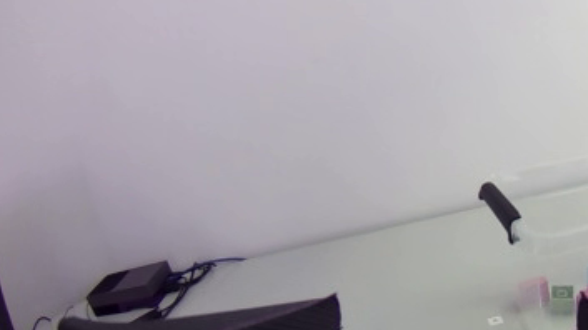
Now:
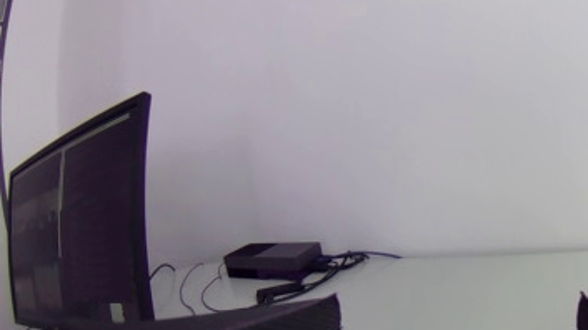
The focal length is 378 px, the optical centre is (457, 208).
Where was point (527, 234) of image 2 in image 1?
[361, 213]
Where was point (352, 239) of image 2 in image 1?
[196, 249]
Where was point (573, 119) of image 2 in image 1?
[391, 89]
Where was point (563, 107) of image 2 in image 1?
[380, 79]
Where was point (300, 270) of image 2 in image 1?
[154, 295]
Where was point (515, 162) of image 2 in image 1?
[336, 143]
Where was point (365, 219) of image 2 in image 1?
[203, 227]
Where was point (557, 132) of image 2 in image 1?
[375, 106]
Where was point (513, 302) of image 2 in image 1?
[353, 293]
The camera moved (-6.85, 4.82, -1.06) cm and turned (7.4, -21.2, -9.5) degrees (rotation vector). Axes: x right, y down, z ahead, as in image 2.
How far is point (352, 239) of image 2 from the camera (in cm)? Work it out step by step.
Match in image 1: (196, 249)
Lens distortion: too large to triangulate
Depth ~ 89.6 cm
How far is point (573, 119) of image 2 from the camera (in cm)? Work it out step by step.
Match in image 1: (391, 89)
Lens distortion: too large to triangulate
Depth ~ 73.8 cm
